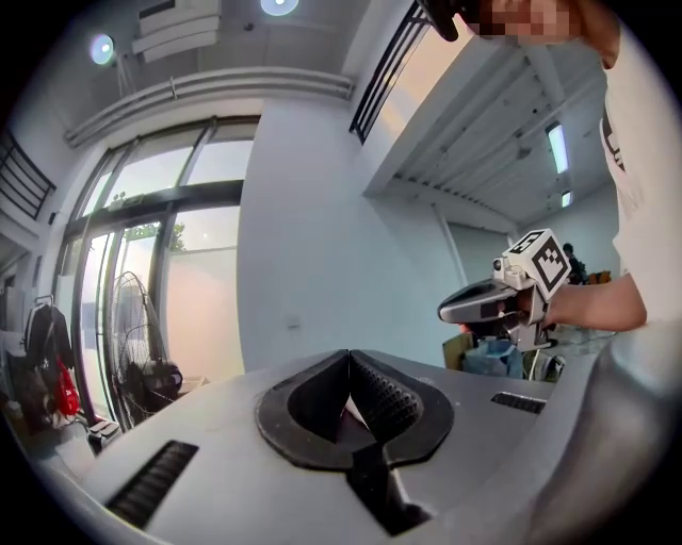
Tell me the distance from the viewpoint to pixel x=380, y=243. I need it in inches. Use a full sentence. From the lens, pixel x=380, y=243 is about 58.7 inches away.
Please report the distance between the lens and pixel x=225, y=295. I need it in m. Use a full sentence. From the viewpoint of this photo, pixel x=225, y=295 is 1.230 meters away.
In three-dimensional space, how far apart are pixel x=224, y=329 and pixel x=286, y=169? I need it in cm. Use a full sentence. Pixel x=224, y=329 and pixel x=286, y=169 sit about 159.2 centimeters from each other.
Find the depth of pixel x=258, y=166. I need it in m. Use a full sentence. Looking through the camera, pixel x=258, y=166 is about 1.296 meters away.
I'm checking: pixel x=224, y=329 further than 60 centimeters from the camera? Yes
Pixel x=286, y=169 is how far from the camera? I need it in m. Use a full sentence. Pixel x=286, y=169 has a depth from the camera of 1.387 meters.
